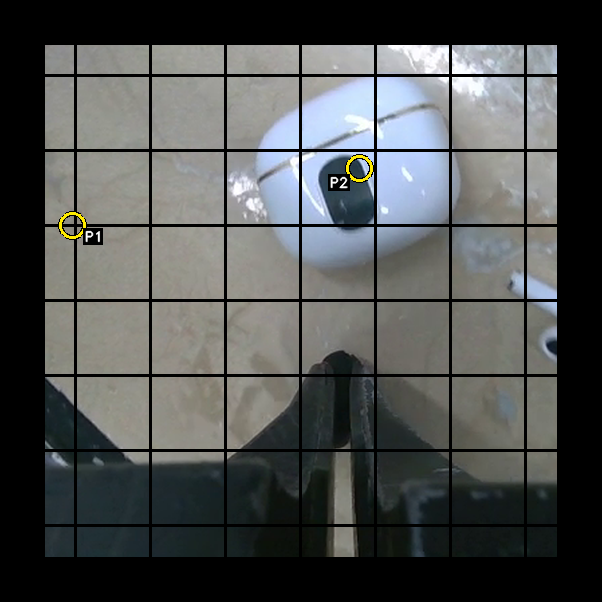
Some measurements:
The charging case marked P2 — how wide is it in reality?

5 cm

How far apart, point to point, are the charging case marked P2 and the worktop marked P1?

12 cm

